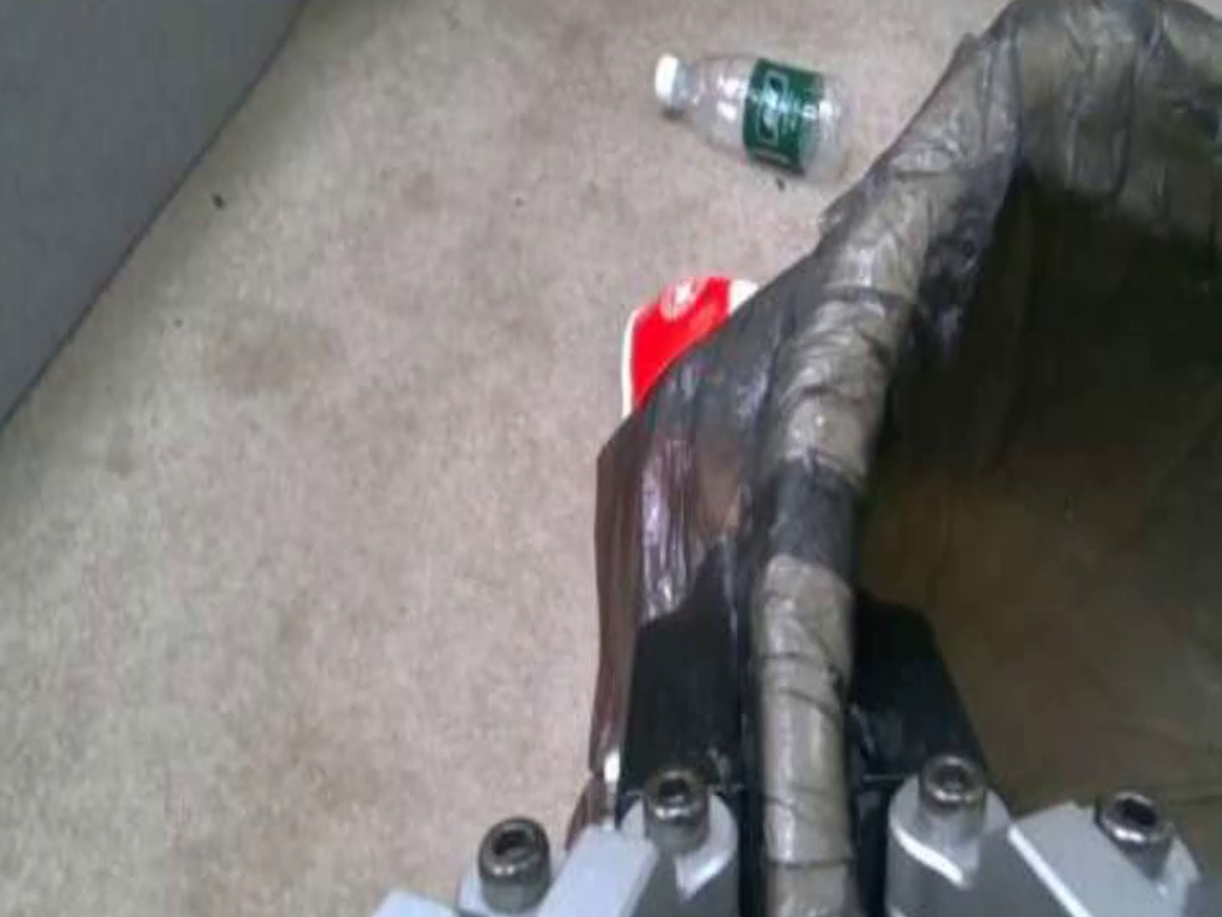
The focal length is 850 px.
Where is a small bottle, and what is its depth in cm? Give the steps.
Position in the image: (773, 113)
Endpoints: (653, 84), (844, 132)
Span in pixels = sqrt((844 - 653)^2 + (132 - 84)^2) = 197 px
True span ≈ 17.6 cm
Distance = focal length * true span / span in pixels = 850 * 17.6 / 197 = 75.9 cm
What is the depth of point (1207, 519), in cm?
20.3
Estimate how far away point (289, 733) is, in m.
0.450
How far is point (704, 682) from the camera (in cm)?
12.7
